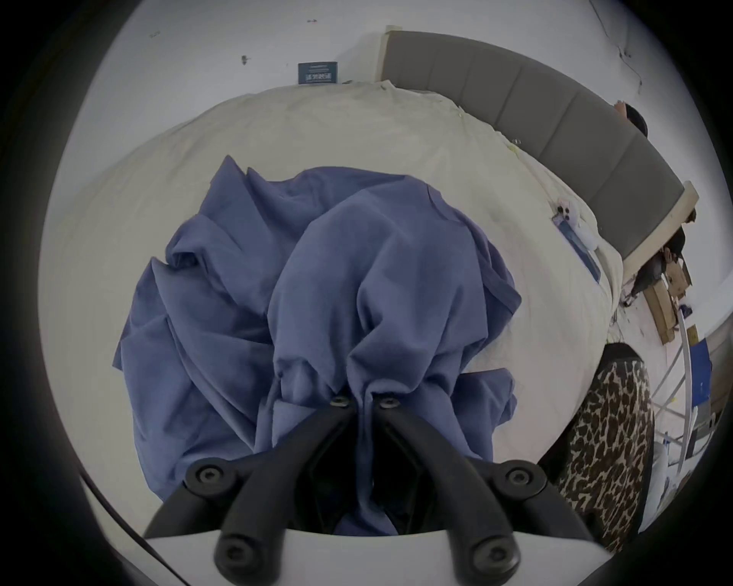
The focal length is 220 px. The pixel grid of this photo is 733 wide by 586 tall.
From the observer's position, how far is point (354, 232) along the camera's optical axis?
0.118m

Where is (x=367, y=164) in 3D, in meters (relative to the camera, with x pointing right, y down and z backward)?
(0.000, -0.176, -0.260)

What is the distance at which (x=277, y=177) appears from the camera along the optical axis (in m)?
0.228

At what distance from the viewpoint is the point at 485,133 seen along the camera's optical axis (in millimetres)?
384

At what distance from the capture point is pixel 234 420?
10.0 centimetres

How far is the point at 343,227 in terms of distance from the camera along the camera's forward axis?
118mm

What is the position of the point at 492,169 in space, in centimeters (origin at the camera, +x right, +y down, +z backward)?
(22.9, -22.7, -30.9)

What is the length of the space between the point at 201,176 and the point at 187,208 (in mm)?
74

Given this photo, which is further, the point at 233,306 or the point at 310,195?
the point at 310,195

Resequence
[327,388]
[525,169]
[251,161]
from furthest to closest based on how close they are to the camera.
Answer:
[525,169] → [251,161] → [327,388]

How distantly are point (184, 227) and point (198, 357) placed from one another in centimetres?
10.4

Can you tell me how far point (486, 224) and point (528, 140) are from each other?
41.5 centimetres

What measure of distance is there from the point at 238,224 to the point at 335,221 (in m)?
0.094

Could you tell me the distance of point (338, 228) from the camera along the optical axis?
0.117m

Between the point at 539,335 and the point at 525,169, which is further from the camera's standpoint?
the point at 525,169

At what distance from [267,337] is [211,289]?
0.052 metres

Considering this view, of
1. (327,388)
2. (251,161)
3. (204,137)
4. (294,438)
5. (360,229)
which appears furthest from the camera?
(204,137)

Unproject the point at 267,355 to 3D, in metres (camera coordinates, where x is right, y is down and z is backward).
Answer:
(-0.059, 0.037, -0.116)

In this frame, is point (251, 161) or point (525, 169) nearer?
point (251, 161)

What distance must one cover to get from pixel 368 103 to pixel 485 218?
44.5cm

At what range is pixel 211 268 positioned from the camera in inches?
4.76

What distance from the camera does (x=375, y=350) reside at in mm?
92

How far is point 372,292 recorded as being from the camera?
0.100 m
